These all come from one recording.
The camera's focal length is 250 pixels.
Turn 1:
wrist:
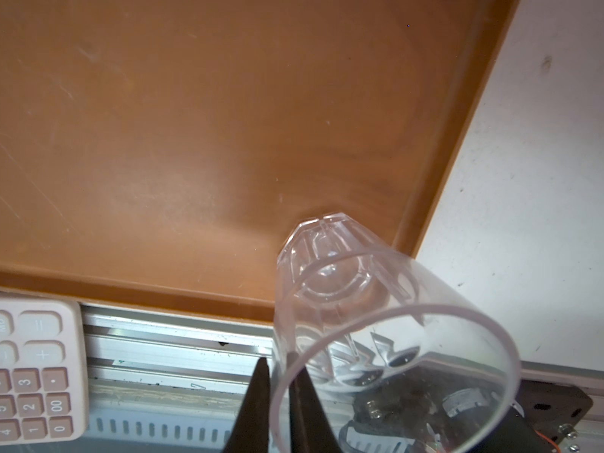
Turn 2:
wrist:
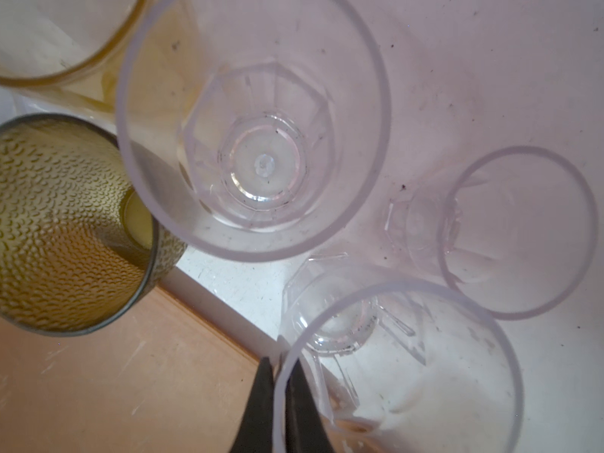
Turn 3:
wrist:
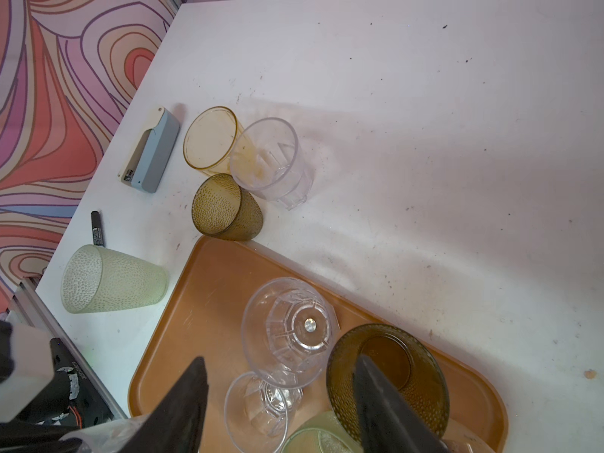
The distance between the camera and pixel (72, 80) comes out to 48.7 cm.
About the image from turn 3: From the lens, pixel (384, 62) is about 36.1 cm away.
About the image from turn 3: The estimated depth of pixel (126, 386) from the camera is 35.6 cm.
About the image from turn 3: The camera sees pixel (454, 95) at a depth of 31.9 cm.
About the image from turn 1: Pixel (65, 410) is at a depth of 16.8 cm.
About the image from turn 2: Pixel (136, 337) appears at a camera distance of 15.8 cm.
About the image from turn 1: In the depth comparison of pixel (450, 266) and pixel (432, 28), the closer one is pixel (432, 28).
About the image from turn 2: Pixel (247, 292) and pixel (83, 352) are 11.6 cm apart.
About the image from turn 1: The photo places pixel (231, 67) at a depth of 12.3 cm.
